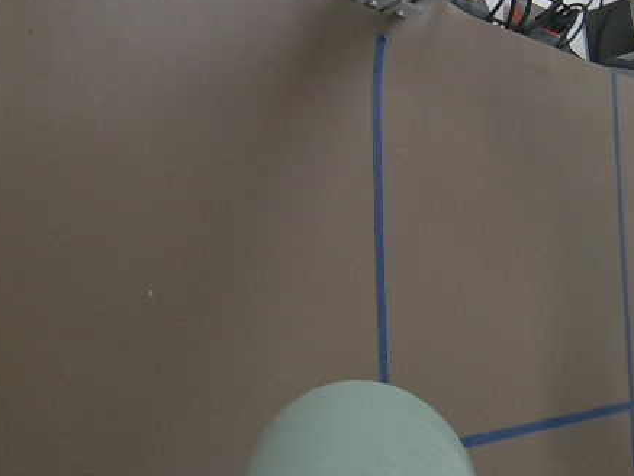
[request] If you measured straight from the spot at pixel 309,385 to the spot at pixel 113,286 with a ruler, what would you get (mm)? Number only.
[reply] 165
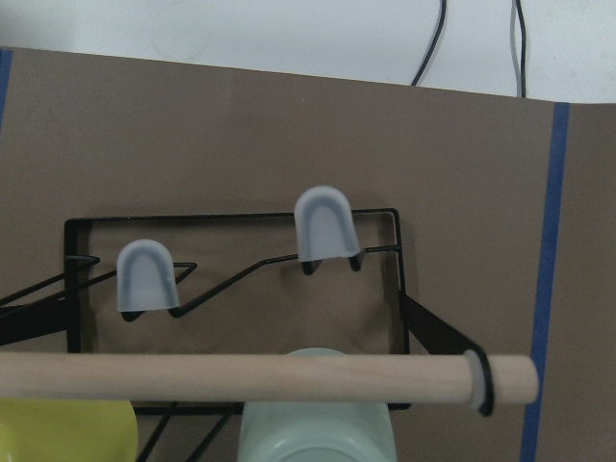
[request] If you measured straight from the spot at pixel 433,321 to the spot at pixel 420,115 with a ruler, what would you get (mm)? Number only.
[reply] 174
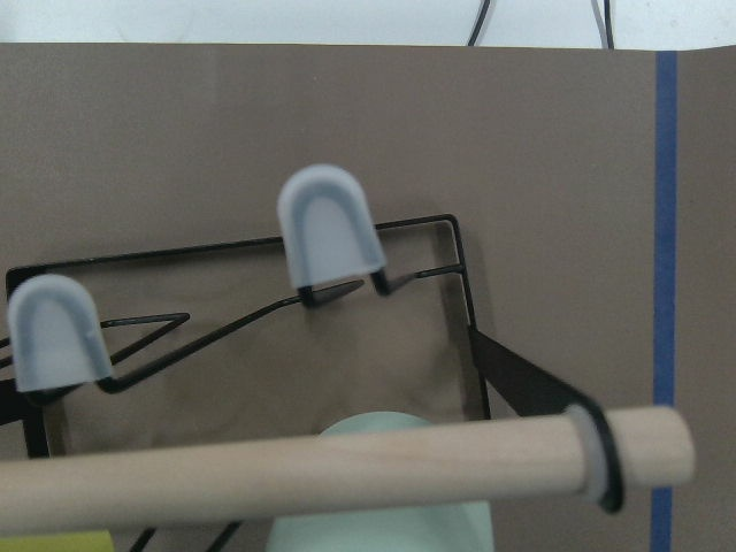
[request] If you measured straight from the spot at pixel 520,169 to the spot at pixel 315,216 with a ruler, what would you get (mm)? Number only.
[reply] 187
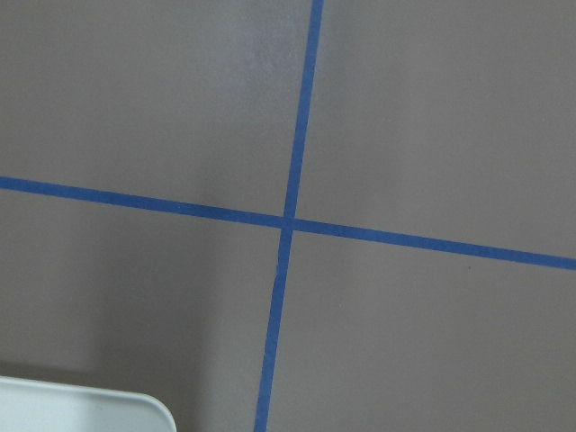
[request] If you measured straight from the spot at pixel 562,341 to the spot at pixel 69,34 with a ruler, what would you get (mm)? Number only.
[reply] 512
